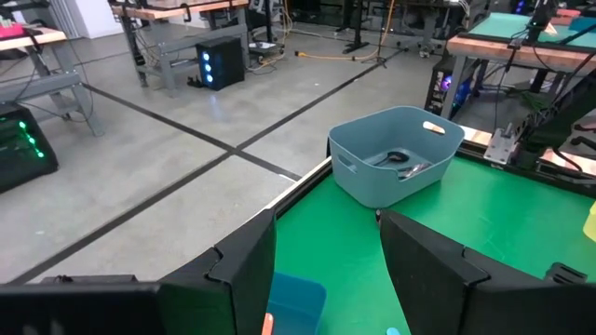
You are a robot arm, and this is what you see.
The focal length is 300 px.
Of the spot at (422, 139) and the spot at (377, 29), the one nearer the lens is the spot at (422, 139).
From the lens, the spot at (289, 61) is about 13 ft away.
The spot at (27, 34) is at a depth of 6 ft.
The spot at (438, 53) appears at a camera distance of 14 ft.
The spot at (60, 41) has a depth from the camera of 7 ft.
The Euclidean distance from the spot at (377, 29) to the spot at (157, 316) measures 18 ft.
